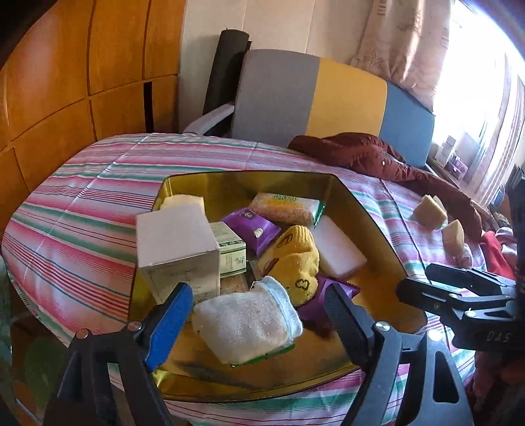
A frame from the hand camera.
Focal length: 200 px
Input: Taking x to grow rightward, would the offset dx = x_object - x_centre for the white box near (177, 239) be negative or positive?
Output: Negative
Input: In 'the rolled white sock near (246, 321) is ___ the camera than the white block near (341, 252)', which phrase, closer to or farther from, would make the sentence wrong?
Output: Farther from
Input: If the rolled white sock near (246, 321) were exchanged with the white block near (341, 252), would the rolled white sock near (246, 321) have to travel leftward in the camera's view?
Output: No
